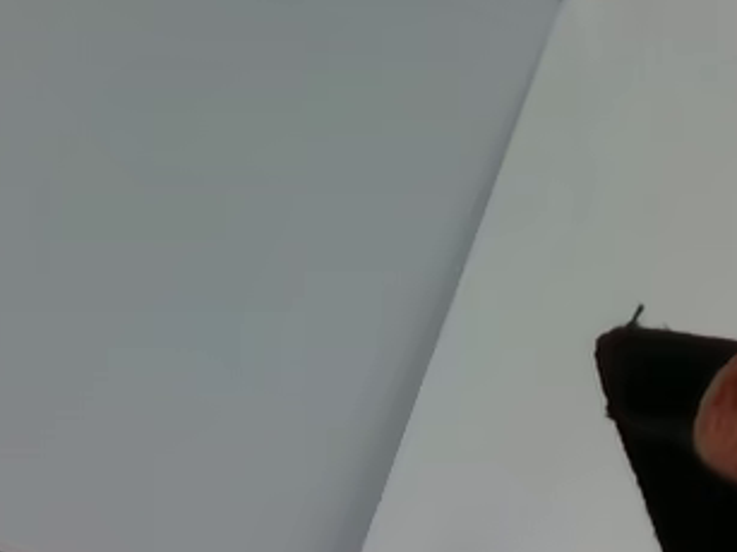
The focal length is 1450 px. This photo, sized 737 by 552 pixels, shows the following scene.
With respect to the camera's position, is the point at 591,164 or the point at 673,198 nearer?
the point at 673,198

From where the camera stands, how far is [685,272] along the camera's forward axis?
601 mm

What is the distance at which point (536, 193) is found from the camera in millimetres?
759

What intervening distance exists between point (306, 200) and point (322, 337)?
0.245ft

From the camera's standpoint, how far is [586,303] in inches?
26.16

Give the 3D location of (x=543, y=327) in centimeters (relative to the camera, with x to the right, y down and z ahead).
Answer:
(8.3, 2.4, 69.6)

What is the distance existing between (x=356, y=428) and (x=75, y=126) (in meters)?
0.224

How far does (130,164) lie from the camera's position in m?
0.747

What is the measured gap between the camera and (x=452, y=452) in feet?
2.412

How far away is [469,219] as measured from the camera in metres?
0.812

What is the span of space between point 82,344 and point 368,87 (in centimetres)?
20.5

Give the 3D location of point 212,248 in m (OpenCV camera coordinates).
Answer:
(-0.082, -0.014, 0.765)

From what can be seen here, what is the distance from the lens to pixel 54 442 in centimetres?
74.4

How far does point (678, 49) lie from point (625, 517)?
0.744 ft

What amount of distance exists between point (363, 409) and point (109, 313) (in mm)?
151

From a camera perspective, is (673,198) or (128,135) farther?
(128,135)

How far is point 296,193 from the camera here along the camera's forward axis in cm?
77.8

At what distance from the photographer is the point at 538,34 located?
2.677 feet

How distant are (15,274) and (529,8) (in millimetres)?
319

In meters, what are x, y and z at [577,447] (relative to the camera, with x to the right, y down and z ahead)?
(0.088, 0.072, 0.628)

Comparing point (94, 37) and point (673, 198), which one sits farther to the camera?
point (94, 37)
